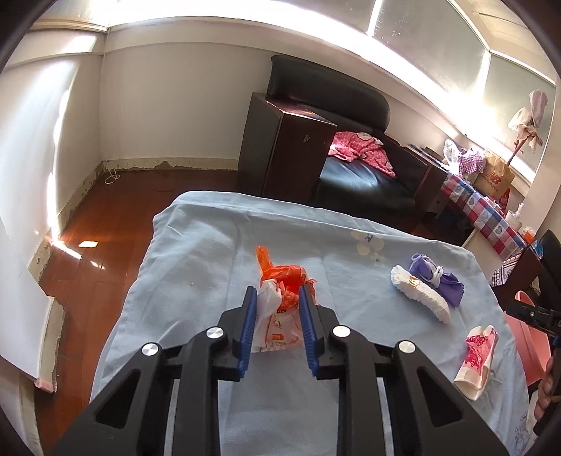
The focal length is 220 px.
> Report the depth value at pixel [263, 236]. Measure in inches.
8.3 inches.
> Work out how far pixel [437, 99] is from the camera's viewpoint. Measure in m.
1.167 metres.
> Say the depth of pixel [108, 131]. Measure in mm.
891 millimetres.
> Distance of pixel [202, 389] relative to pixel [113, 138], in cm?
149.6 centimetres.
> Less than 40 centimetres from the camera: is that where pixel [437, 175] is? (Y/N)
N.
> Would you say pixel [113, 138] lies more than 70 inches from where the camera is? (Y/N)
N.
